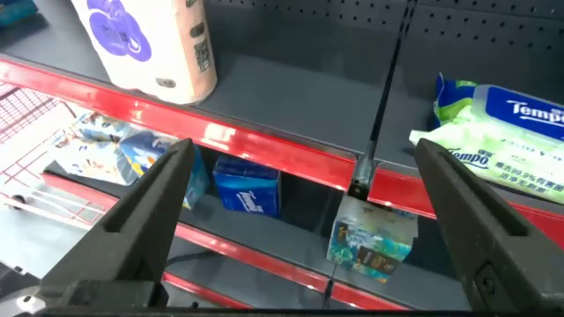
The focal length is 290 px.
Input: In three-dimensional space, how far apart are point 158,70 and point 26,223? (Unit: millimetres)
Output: About 1264 millimetres apart.
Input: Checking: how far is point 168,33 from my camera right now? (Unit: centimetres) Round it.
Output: It's 31 centimetres away.
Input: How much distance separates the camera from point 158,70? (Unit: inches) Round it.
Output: It's roughly 14 inches from the lens.
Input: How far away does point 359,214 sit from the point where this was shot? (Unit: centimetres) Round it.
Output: The camera is 52 centimetres from point 359,214.
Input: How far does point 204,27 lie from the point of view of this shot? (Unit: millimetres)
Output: Roughly 337 millimetres.
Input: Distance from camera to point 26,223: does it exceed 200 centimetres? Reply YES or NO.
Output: NO
